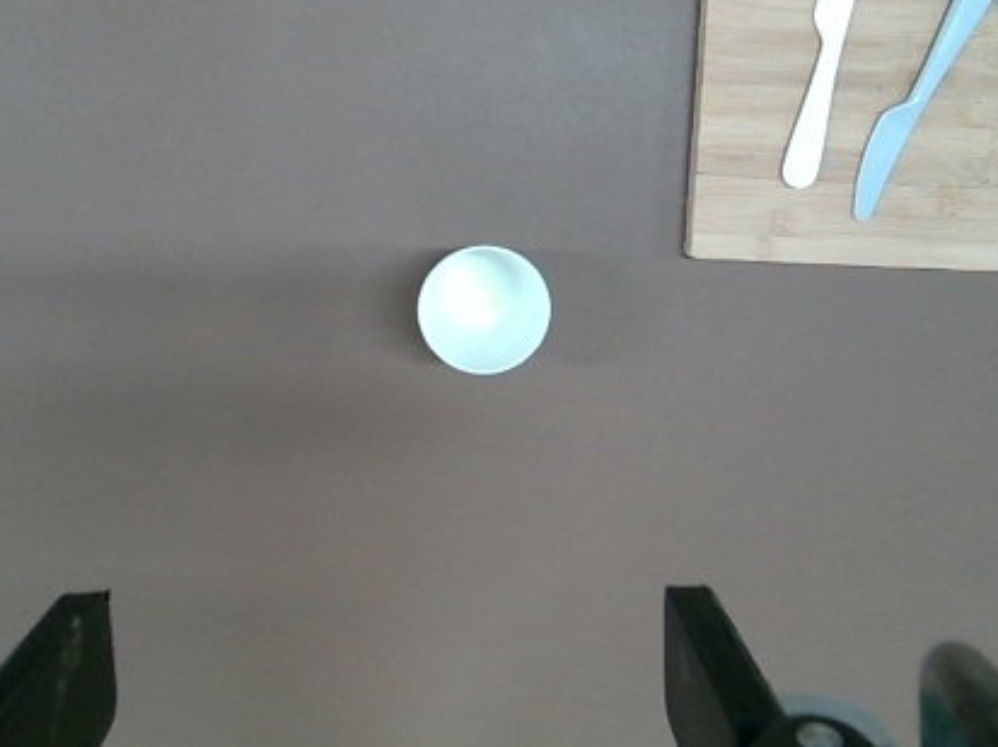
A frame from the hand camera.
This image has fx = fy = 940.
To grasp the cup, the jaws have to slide right.
